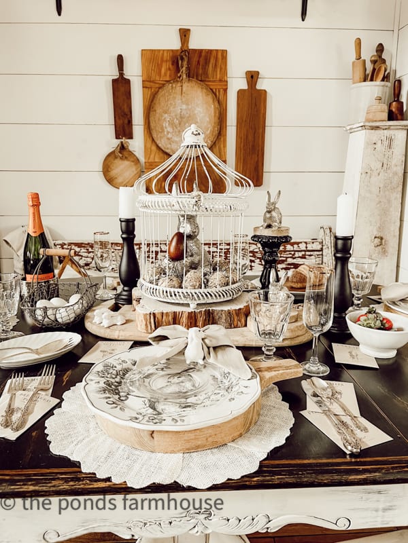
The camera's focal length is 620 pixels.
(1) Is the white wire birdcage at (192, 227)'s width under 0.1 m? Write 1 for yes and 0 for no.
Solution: 0
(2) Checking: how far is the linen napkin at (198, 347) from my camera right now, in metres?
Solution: 1.080 m
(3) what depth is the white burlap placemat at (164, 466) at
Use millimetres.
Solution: 882 mm
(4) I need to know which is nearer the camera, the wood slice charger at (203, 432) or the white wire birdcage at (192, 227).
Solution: The wood slice charger
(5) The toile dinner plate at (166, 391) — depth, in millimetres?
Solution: 1028 mm
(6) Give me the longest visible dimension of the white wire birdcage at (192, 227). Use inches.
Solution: 16.6 in
